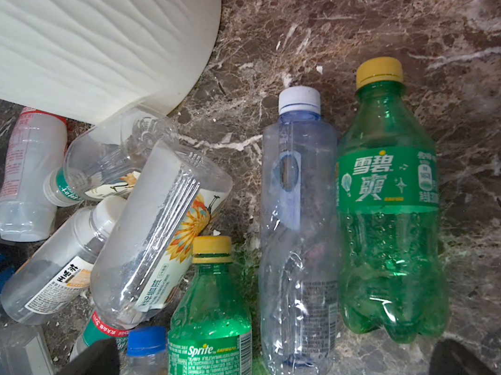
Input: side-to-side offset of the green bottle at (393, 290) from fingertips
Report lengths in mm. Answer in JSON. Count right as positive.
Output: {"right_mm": 65}
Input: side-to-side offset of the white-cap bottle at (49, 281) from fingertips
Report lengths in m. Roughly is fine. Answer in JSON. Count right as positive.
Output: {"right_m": -0.21}
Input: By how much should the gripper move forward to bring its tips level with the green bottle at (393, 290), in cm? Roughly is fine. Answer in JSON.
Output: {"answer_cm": 7}
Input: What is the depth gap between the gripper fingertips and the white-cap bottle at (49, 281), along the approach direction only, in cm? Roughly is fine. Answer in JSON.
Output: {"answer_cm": 16}
